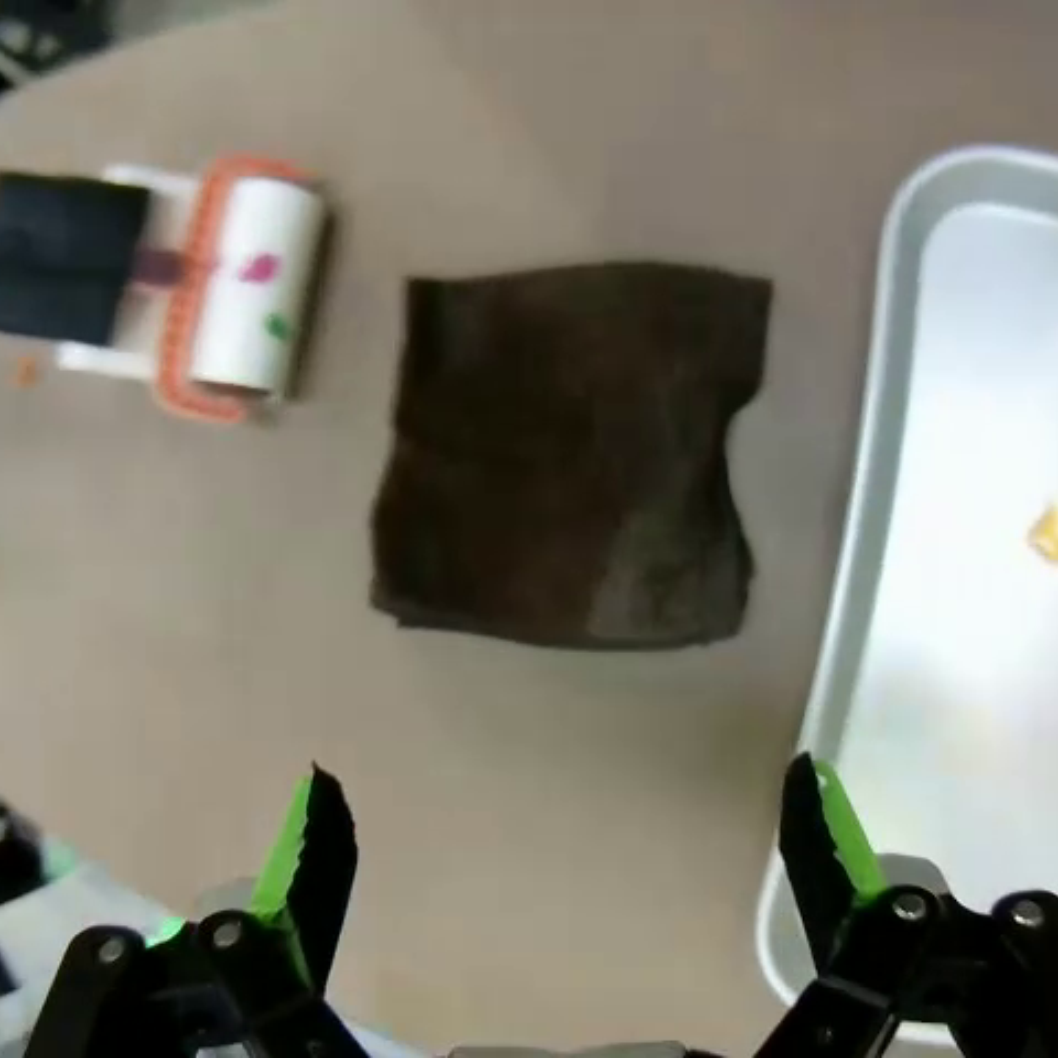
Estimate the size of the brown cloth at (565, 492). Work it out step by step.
True size ~ 16.3 cm
Endpoints: (554, 645), (582, 267)
Size in the image = sqrt((582 - 554)**2 + (645 - 267)**2) = 379 px
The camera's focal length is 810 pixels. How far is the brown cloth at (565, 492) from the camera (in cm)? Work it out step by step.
Depth = focal length * true size / size in the image = 810 * 16.3 / 379 = 34.8 cm
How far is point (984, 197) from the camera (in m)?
0.272
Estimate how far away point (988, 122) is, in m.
0.275
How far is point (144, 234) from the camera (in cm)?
34.5
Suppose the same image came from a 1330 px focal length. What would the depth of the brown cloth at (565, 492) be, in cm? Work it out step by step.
Depth = focal length * true size / size in the image = 1330 * 16.3 / 379 = 57.2 cm
